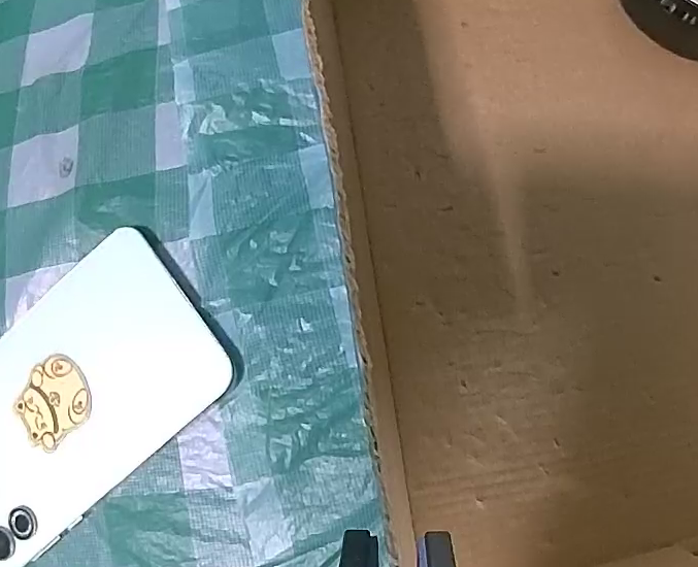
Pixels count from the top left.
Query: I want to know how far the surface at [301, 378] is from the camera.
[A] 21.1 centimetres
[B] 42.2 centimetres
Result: [A] 21.1 centimetres
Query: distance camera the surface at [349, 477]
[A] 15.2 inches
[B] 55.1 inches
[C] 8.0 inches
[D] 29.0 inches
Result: [C] 8.0 inches
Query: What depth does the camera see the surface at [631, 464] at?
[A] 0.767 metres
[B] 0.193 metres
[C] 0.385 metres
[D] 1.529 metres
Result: [B] 0.193 metres
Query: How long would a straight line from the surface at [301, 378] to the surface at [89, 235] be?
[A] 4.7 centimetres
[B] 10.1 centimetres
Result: [B] 10.1 centimetres
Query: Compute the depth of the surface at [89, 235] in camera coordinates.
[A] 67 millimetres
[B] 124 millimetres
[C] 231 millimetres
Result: [C] 231 millimetres
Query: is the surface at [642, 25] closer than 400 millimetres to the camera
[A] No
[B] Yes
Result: [B] Yes
